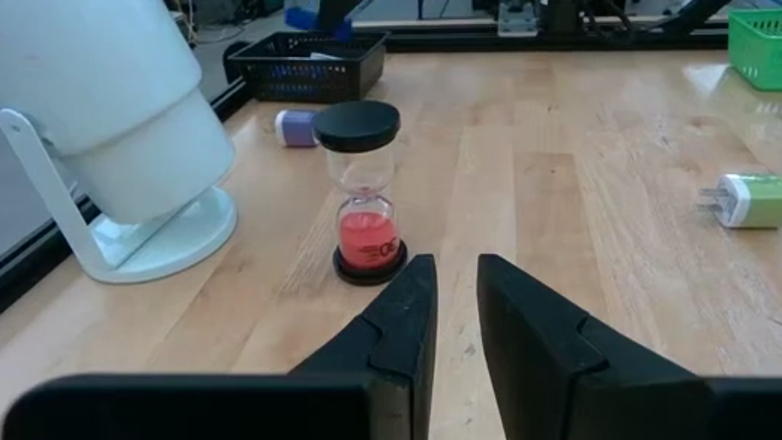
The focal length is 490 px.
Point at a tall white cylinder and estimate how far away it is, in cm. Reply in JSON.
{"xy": [89, 75], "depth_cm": 23.8}
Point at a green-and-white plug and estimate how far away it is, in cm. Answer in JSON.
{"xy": [749, 200], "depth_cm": 28.6}
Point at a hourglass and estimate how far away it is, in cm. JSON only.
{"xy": [366, 195], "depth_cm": 26.7}
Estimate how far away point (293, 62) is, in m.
0.507
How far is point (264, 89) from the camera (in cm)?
53.4
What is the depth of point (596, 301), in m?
0.260
